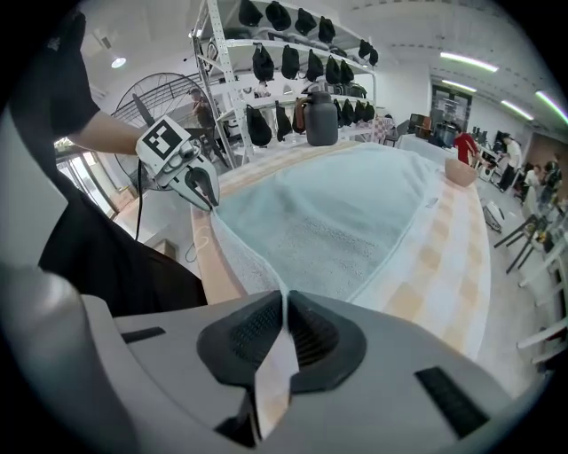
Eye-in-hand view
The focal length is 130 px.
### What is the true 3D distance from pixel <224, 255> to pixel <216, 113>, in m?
1.418 metres

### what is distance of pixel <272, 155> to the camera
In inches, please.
19.9 inches

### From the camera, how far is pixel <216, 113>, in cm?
92.2 centimetres

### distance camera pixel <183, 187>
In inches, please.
8.6 inches

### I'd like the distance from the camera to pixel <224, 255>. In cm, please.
17.3 centimetres

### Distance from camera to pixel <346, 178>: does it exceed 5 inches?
yes

